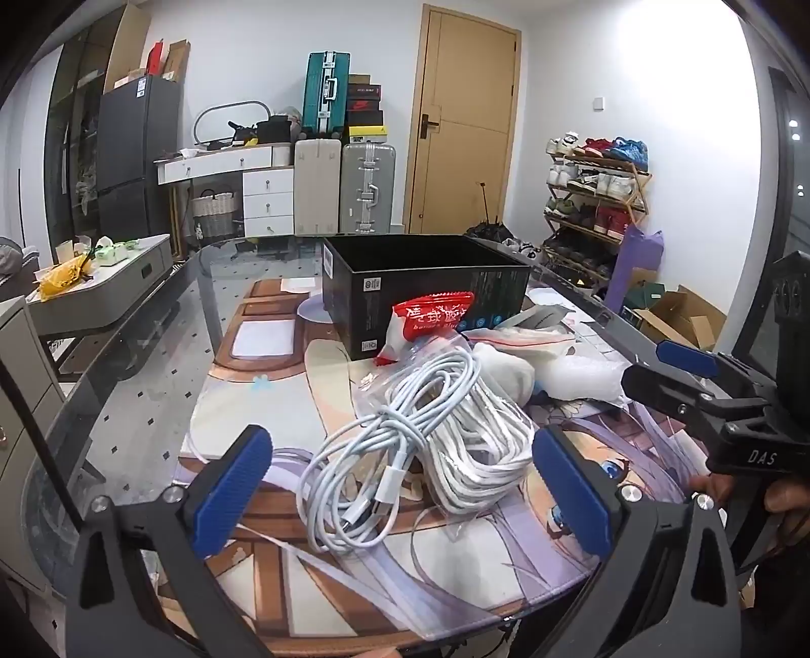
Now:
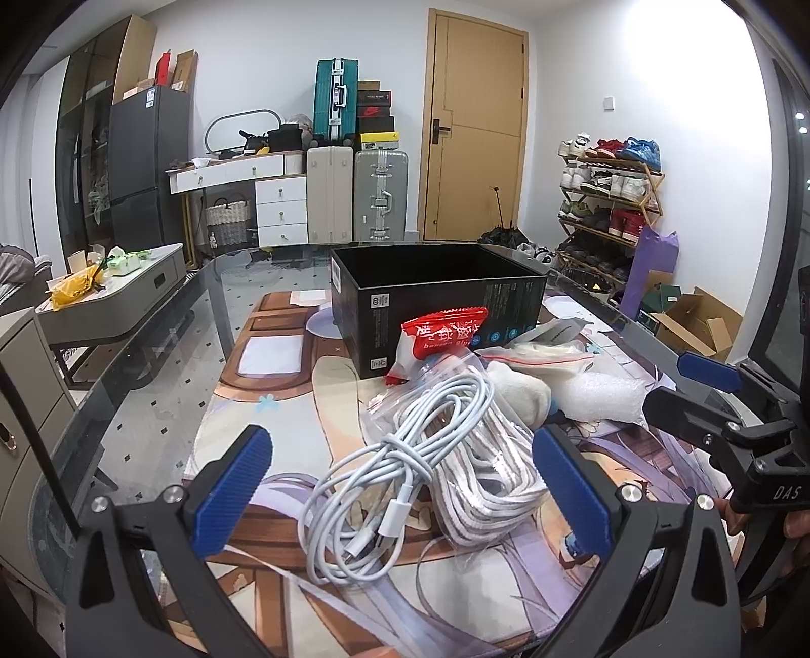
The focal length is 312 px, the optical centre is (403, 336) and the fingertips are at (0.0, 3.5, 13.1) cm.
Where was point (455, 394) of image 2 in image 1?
[445, 370]
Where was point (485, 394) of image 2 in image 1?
[472, 370]
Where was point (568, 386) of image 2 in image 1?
[550, 367]
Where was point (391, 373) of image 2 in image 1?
[381, 354]
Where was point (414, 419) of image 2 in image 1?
[405, 394]
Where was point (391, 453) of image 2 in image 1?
[385, 423]
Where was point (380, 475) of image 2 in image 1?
[375, 442]
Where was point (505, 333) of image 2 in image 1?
[490, 319]
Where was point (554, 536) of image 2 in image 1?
[540, 507]
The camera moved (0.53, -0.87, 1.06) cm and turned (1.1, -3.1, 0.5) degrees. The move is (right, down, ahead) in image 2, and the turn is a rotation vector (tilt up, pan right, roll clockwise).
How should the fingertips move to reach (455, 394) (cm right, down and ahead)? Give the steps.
Same point in image 1: (445, 370)
Lens distortion: small
With the camera's turn undone = (445, 370) rotated by (-1.1, 3.1, -0.5) degrees = (463, 376)
Shift in y = 376 - 394 = -18 px
Pixels from centre = 376 - 336 = 40 px
Depth = (focal length * move down - pixels from centre * move ahead) / shift = (312 * (-0.87) - 40 * 1.06) / (-18) = (-271.44 - 42.4) / (-18) = -313.84 / (-18) = 17.4 cm
Right of the camera = (x - centre x) * depth / focal length = (455 - 403) * 17.4 / 312 = 2.9 cm
Down from the camera = (y - centre y) * depth / focal length = (394 - 336) * 17.4 / 312 = 3.2 cm
From the fingertips = (right, down, depth) - fingertips = (2.9, 3.2, 17.4) - (0.0, 3.5, 13.1) = (2.9, -0.3, 4.3) cm
Would the fingertips close on that exact spot? no
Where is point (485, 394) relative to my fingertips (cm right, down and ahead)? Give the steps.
Same point in image 1: (472, 370)
Lens distortion: too large to triangulate
Estimated depth: about 15.0 cm
Right of the camera: about 4.1 cm
Down from the camera: about 2.9 cm
From the fingertips = (right, down, depth) - fingertips = (4.1, 2.9, 15.0) - (0.0, 3.5, 13.1) = (4.1, -0.6, 1.9) cm
Would the fingertips close on that exact spot? no
